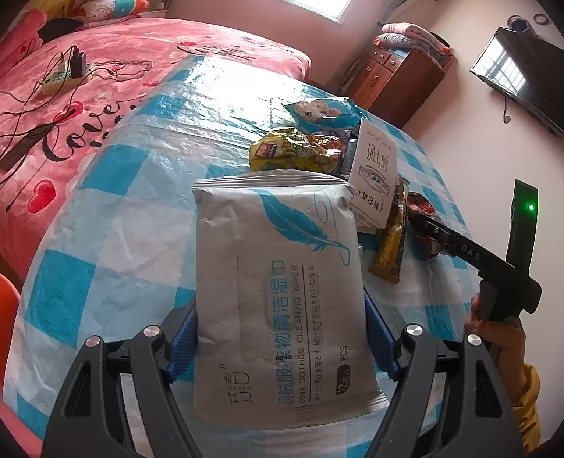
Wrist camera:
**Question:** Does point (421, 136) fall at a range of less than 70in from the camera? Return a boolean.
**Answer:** True

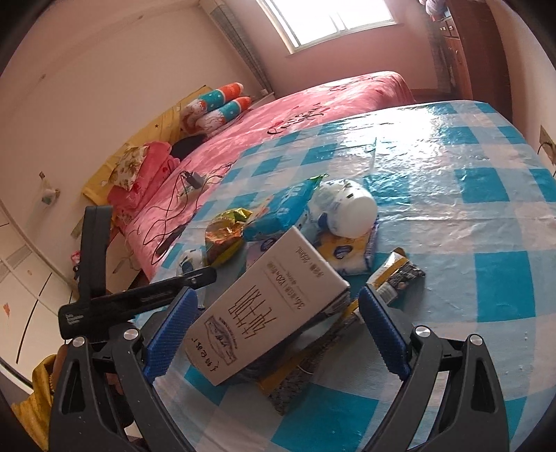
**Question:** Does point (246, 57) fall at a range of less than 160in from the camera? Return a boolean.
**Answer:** True

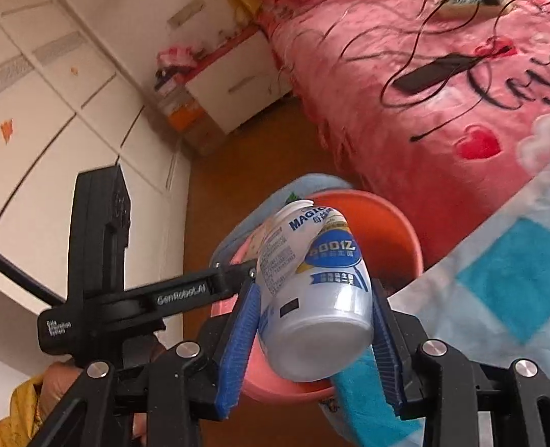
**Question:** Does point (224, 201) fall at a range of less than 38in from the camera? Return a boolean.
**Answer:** False

